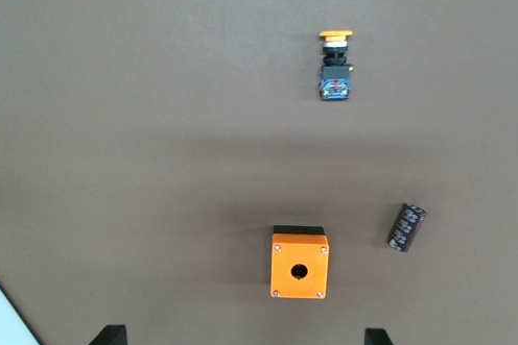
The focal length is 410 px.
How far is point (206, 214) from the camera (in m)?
0.565
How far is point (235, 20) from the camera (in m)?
0.491
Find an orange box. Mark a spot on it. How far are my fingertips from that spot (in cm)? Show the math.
Where the fingertips would meet: pixel (249, 338), depth ≈ 16.4 cm
Orange box: pixel (300, 247), depth ≈ 51.2 cm
Ahead = object depth - fingertip depth = 51.2 - 16.4 = 34.8 cm
Right of the fingertips ≈ 4.1 cm
Down from the fingertips ≈ 1.1 cm
Straight-line distance = sqrt(ahead^2 + right^2 + down^2) = sqrt(34.8^2 + 4.1^2 + 1.1^2) = 35.1 cm
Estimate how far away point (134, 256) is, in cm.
58.5
